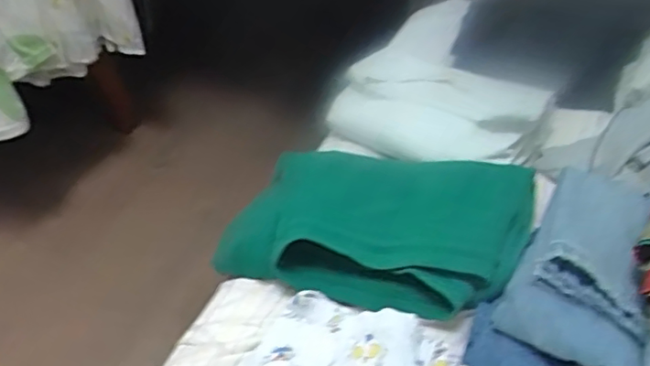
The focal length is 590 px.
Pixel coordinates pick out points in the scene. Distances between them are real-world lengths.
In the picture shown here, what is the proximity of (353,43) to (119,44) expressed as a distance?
0.494m

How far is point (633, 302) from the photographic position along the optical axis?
44.8 centimetres

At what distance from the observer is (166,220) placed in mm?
1594

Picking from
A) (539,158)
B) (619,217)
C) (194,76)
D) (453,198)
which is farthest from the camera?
(194,76)

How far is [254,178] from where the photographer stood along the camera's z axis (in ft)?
4.926

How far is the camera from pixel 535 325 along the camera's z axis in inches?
18.38

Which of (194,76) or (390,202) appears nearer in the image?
(390,202)

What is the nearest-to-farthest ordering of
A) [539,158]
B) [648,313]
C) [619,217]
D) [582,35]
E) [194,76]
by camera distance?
[648,313] < [619,217] < [539,158] < [582,35] < [194,76]

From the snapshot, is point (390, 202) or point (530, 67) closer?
point (390, 202)

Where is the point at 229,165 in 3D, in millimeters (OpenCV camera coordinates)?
(-247, -46, 1523)

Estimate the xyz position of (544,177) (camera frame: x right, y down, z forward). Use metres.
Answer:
(0.238, -0.005, 0.639)

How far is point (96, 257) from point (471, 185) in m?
1.274

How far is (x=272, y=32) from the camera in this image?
130.0cm

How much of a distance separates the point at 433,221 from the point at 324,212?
4.20 inches

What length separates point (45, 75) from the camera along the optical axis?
116.7cm

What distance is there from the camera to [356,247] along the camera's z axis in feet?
1.815

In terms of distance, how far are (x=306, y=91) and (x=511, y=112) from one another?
2.450 ft

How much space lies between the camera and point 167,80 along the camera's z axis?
1.532m

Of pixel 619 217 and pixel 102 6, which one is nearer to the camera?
pixel 619 217

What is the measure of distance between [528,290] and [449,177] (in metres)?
0.169

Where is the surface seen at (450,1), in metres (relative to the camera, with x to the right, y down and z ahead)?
(0.192, -0.278, 0.902)

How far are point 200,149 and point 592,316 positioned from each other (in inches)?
47.85

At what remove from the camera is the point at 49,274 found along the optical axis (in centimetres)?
156.1
